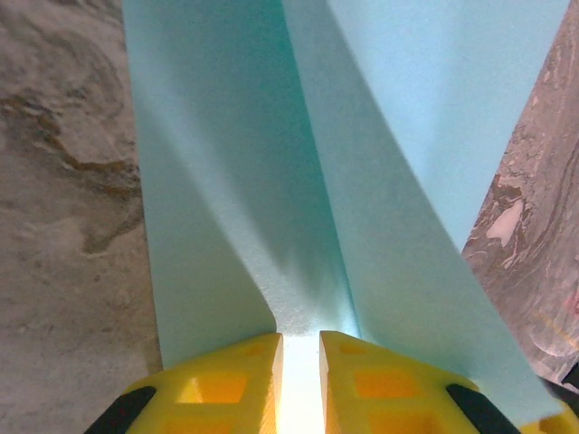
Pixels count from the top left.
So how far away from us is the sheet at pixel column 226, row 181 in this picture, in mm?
62mm
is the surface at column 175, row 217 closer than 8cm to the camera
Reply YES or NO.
YES
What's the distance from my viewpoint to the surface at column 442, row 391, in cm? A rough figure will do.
6cm
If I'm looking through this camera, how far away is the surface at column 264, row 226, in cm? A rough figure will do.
7cm
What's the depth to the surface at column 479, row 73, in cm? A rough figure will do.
8cm
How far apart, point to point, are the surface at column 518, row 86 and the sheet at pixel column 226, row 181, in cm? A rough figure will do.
8cm
